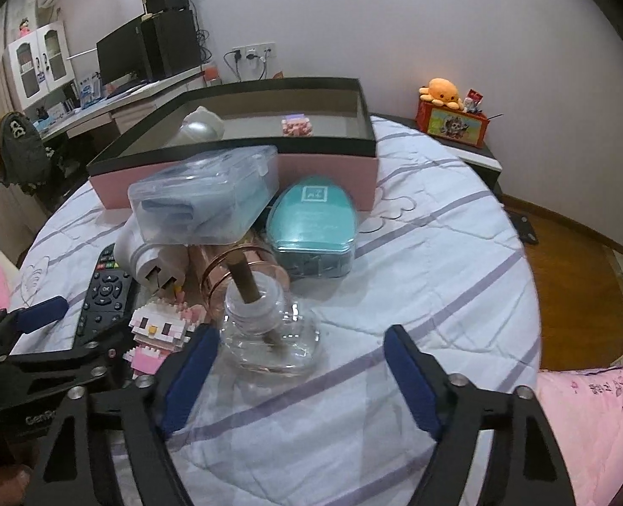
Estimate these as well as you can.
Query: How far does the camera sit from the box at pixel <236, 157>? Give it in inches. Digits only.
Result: 5.1
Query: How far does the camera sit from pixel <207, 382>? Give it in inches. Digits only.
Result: 4.5
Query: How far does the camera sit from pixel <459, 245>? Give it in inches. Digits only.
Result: 6.7
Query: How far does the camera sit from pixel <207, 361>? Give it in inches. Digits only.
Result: 3.7
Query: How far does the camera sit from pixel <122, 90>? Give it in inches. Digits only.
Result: 41.5
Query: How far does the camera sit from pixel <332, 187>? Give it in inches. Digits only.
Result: 6.8
